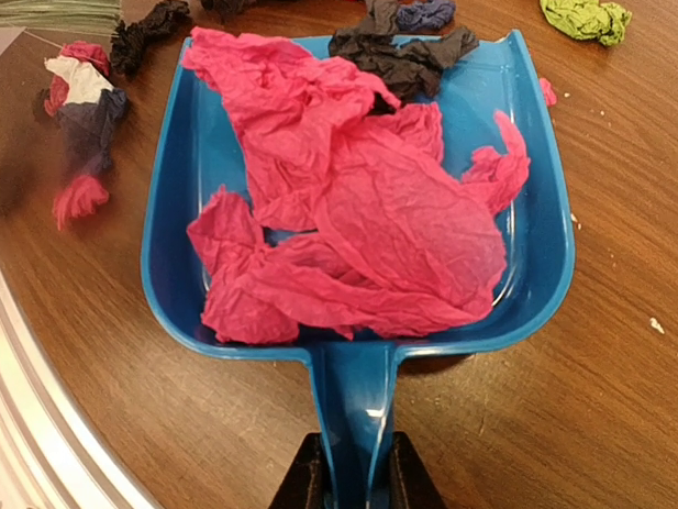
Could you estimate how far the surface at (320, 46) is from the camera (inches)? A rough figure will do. 5
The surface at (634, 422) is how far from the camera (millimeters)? 105
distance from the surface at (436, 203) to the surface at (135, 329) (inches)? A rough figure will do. 6
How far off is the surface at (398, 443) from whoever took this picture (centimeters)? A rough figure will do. 7
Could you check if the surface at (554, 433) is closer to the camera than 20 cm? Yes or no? Yes
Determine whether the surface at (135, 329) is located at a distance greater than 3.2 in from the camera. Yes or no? Yes
